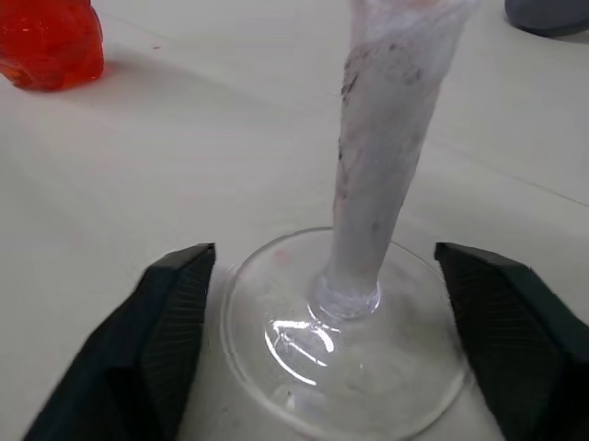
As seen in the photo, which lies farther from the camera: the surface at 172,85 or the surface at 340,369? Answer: The surface at 172,85
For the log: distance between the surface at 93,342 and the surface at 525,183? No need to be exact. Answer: Around 16 centimeters
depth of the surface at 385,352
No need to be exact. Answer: Around 9 centimeters
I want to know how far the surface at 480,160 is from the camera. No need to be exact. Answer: Around 15 centimeters
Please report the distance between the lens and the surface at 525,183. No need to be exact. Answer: Around 15 centimeters
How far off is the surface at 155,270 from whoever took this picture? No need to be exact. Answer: Around 7 centimeters
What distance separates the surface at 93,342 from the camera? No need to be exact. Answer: Around 6 centimeters
